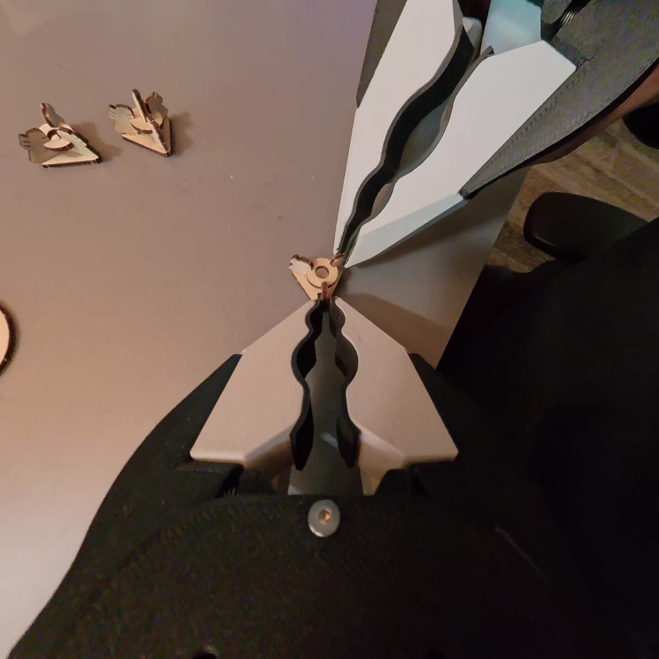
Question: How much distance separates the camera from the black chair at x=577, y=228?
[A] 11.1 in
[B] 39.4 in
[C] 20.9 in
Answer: [A] 11.1 in

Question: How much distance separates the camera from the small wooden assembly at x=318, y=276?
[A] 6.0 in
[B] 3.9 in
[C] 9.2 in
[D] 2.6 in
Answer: [A] 6.0 in

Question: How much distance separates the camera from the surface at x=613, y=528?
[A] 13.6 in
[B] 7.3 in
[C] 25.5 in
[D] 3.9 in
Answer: [D] 3.9 in

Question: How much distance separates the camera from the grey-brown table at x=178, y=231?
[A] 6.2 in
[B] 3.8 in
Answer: [A] 6.2 in

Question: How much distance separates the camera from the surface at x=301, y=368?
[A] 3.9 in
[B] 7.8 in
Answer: [A] 3.9 in

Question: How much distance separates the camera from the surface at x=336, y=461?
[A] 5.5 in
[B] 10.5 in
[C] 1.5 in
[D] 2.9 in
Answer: [A] 5.5 in

